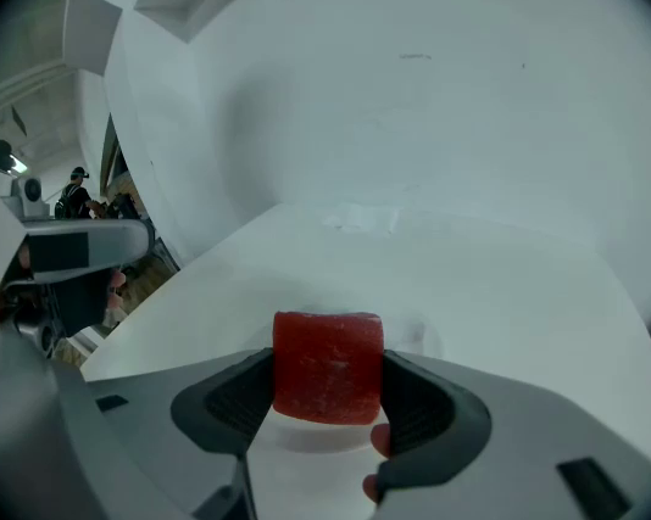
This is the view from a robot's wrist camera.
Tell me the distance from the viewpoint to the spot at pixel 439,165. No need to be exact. 26 cm
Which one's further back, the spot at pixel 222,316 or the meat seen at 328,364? The spot at pixel 222,316
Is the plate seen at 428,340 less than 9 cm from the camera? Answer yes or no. No
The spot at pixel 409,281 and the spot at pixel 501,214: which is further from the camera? The spot at pixel 501,214
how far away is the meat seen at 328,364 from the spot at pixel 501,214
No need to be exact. 38 cm
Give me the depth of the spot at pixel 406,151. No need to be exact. 27 cm
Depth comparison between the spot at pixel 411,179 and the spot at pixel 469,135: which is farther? The spot at pixel 411,179
